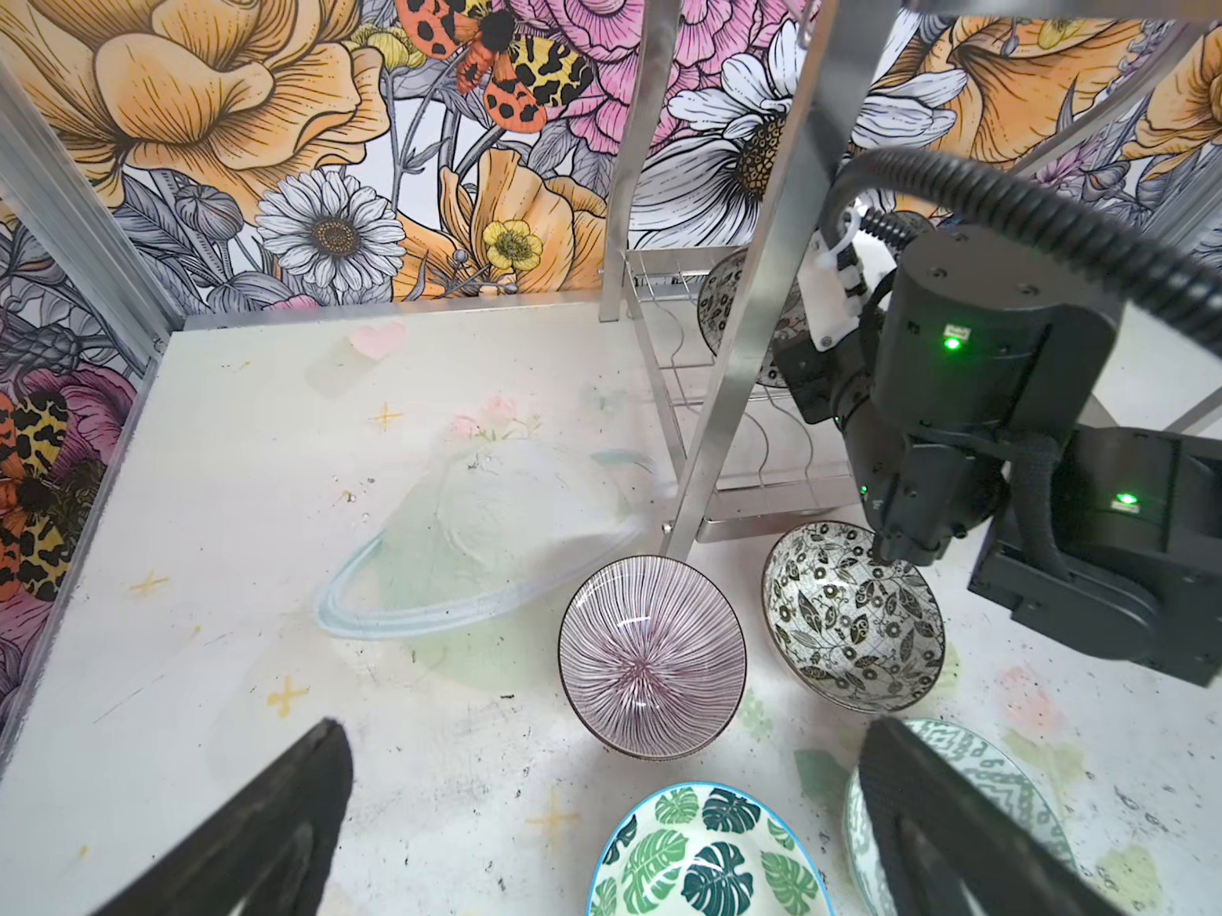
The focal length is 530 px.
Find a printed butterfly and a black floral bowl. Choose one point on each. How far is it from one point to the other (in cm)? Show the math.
Printed butterfly: pixel (19, 546), depth ≈ 38.3 cm
Black floral bowl: pixel (850, 609), depth ≈ 38.7 cm
Offset across the image ≈ 60.7 cm
Depth offset = 38.7 - 38.3 = 0.4 cm
Distance = sqrt(offset across the image^2 + depth offset^2) = sqrt(60.7^2 + 0.4^2) = 60.7 cm
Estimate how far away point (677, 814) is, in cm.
28.9
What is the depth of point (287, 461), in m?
0.437
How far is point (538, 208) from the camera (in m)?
0.525
